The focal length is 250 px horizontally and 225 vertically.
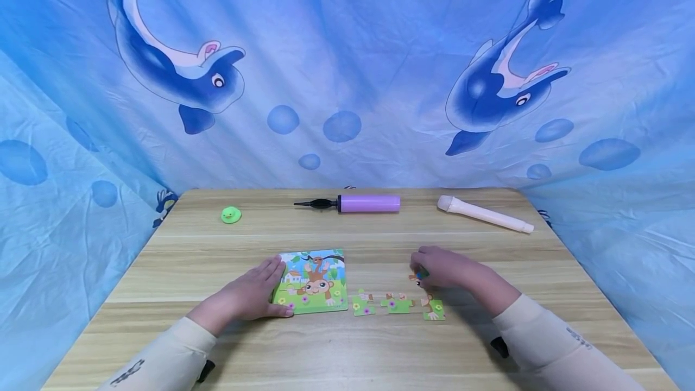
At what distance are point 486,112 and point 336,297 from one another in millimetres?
527

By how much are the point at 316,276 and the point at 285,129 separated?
37.1 centimetres

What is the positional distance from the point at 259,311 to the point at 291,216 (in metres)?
0.285

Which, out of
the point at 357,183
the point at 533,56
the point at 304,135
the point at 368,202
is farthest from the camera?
the point at 357,183

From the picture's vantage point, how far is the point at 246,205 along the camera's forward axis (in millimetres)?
701

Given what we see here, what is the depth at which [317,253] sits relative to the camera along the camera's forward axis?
0.579 m

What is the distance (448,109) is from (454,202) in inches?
10.84

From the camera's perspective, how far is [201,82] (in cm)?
48.5

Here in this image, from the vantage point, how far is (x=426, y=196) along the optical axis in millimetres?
736

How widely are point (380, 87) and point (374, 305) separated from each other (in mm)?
473

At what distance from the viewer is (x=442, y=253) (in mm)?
480

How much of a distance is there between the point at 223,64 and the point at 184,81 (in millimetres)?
97

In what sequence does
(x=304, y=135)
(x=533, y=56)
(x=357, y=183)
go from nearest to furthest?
(x=533, y=56)
(x=304, y=135)
(x=357, y=183)

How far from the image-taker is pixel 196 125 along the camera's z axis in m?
0.572

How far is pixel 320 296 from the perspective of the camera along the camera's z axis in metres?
0.506

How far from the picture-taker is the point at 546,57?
0.457 meters

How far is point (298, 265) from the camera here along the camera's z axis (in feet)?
1.823

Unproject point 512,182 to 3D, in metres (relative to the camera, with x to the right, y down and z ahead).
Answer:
(0.467, -0.042, 0.738)

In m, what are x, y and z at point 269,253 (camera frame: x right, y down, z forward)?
(-0.194, 0.149, 0.582)

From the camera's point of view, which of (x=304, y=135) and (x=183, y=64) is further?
(x=304, y=135)

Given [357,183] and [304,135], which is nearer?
[304,135]

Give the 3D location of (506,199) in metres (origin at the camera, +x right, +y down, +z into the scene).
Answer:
(0.448, 0.014, 0.736)

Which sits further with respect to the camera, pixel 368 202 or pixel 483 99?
pixel 368 202
